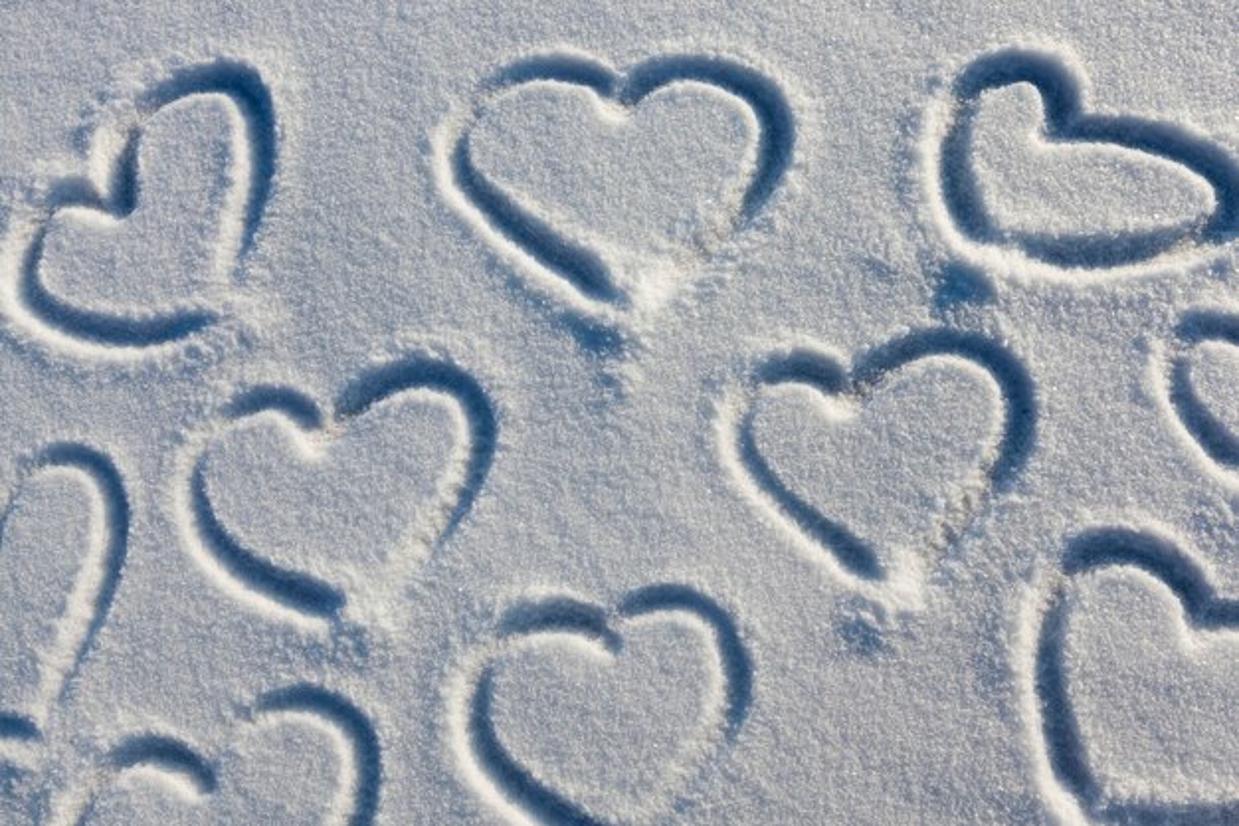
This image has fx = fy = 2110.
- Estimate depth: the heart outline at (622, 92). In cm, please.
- 98.5cm
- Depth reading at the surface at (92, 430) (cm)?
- 97.2cm
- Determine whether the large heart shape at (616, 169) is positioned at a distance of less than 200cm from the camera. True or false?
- True
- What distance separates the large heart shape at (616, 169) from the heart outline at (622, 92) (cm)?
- 4.0cm
